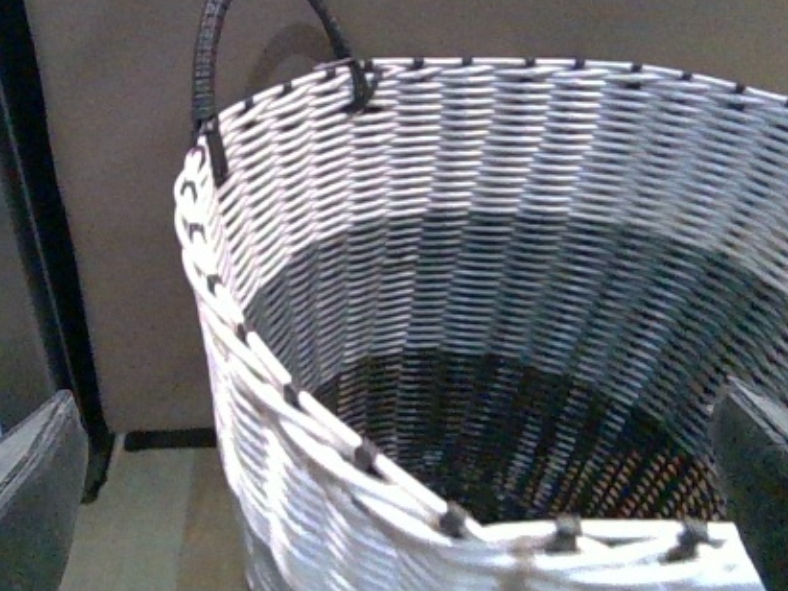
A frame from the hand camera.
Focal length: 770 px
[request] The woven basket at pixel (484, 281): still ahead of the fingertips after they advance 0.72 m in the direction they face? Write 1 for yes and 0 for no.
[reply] 0
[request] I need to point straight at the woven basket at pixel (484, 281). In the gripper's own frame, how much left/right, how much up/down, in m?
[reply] 0.096 m to the right, then 0.197 m down
